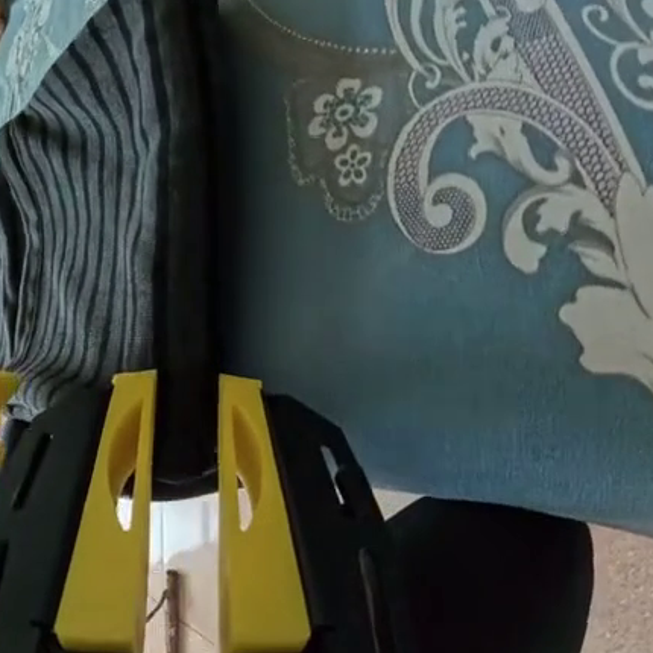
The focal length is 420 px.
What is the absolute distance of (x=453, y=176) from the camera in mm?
137

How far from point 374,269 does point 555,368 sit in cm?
6.6

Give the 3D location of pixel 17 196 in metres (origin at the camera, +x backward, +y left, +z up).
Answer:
(-0.291, 0.251, 0.123)

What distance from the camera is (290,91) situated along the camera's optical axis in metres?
0.18

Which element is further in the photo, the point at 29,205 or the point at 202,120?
the point at 29,205

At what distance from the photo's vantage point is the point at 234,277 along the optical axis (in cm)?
18.7

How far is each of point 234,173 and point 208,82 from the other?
43 mm

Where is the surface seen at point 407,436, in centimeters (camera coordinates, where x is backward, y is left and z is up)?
(-14.0, -2.8, -3.5)

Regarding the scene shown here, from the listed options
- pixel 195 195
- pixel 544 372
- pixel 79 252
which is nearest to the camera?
pixel 544 372

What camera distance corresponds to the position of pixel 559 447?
0.375ft

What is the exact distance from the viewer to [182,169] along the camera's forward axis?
0.524ft

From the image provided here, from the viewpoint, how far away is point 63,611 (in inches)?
1.82

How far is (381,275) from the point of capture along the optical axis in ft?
0.49

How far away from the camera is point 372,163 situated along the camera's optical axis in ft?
0.51

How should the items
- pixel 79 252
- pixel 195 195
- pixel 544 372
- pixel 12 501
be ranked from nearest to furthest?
pixel 12 501, pixel 544 372, pixel 195 195, pixel 79 252

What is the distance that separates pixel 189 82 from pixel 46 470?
0.538 ft

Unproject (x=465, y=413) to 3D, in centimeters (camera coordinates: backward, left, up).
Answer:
(-13.0, -4.3, -2.5)

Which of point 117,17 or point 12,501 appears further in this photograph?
point 117,17

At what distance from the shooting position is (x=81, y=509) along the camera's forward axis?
6.4cm

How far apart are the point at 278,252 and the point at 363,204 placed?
1.62 inches

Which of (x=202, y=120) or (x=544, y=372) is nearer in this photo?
(x=544, y=372)

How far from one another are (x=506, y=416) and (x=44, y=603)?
12.4cm

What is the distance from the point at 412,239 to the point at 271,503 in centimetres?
9.8
